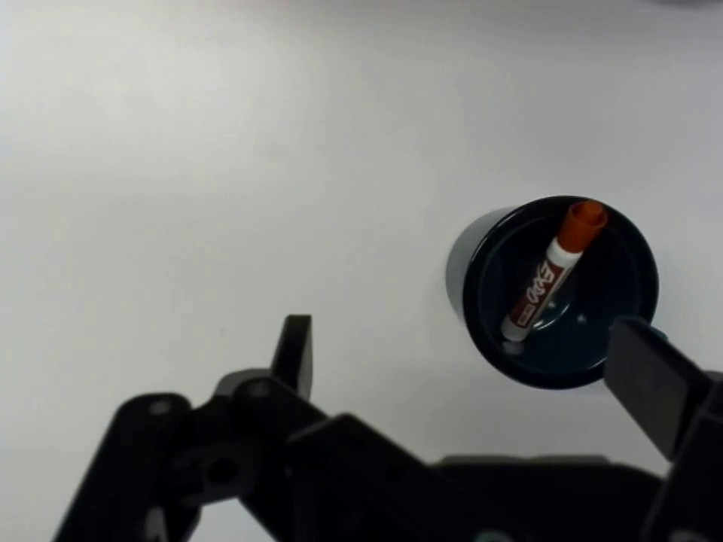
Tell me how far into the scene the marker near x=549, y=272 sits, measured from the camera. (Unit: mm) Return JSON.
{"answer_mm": 304}

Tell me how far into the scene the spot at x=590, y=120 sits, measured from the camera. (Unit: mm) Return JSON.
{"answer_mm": 377}

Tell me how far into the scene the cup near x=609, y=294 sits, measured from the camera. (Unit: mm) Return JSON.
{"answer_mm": 334}

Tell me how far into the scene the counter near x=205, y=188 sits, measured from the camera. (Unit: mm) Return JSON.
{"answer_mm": 377}

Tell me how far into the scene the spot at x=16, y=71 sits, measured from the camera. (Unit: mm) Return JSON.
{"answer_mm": 368}

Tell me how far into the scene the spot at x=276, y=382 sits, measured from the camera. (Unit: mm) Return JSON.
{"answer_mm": 118}

